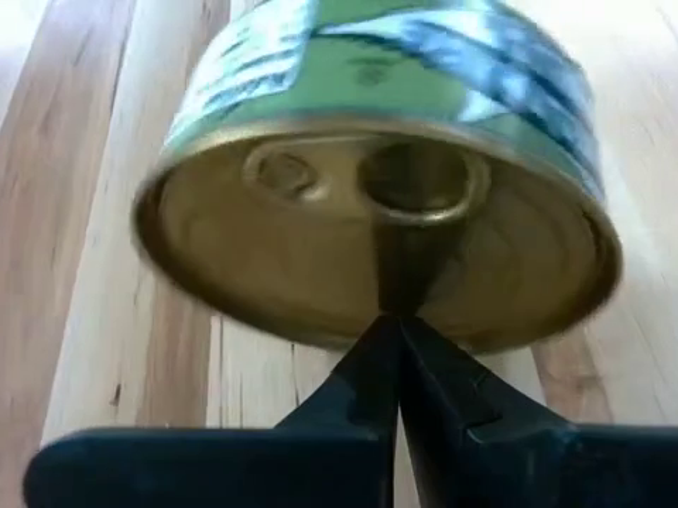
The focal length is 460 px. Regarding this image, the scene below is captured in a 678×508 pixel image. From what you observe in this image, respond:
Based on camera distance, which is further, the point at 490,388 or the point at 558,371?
the point at 558,371

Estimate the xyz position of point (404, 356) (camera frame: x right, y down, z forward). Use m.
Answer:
(0.012, 0.019, 0.084)

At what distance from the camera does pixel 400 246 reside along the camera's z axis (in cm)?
10.3

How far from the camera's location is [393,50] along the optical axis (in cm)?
6.4

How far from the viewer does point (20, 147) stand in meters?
0.18

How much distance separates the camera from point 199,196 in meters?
0.09

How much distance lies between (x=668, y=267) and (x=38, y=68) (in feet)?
0.82

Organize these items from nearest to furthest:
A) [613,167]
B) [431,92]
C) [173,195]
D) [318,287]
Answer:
1. [431,92]
2. [173,195]
3. [318,287]
4. [613,167]

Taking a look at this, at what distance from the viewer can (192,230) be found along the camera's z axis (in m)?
0.10

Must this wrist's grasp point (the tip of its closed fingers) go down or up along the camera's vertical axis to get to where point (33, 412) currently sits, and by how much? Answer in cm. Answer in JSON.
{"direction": "down", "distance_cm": 2.4}

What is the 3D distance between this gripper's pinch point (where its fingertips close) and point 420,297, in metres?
0.01

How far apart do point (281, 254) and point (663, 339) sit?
0.10 metres

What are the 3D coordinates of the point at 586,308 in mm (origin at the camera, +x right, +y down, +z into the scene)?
(55, 12, 98)

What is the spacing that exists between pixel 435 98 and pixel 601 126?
124mm

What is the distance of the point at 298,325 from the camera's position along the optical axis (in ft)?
0.39

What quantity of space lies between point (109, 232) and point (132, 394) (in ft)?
0.18

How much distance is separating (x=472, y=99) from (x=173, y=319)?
4.26 inches

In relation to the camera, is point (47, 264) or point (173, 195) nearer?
point (173, 195)

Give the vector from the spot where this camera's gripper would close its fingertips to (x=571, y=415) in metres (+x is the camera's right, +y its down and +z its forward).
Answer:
(0.044, 0.021, 0.004)

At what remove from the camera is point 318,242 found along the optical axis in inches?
4.23

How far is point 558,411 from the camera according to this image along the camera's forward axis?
113 millimetres

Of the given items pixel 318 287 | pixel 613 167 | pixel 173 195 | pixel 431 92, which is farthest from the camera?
pixel 613 167

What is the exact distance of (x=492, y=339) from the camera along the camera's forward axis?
111 mm

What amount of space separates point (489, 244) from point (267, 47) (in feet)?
0.19

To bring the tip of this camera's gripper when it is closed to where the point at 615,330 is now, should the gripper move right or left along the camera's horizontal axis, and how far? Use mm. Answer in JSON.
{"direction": "right", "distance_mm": 61}

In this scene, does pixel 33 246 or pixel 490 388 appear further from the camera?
pixel 33 246

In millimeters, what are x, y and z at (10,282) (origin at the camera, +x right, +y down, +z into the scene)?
(-104, 9, 149)
